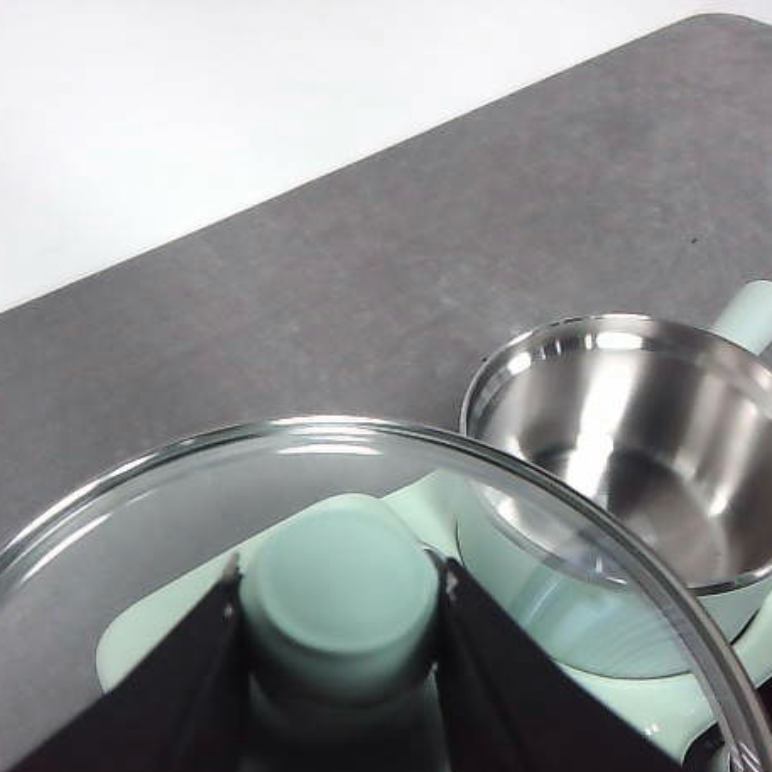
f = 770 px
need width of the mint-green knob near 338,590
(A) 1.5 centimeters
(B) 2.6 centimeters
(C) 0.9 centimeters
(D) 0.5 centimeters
B
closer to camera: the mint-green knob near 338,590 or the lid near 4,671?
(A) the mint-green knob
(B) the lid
A
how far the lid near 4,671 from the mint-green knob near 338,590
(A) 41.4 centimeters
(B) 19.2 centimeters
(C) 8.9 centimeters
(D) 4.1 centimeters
C
